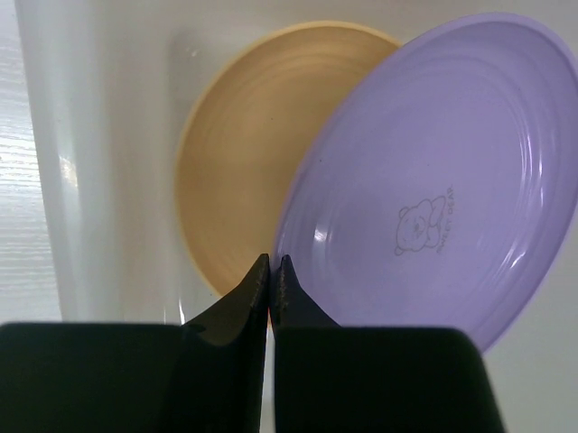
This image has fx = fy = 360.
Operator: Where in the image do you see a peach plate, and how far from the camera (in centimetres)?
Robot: (239, 153), 22.4 centimetres
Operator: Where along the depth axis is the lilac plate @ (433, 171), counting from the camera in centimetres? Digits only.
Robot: 17.2
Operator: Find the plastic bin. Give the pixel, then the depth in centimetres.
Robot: (90, 135), 20.4 centimetres
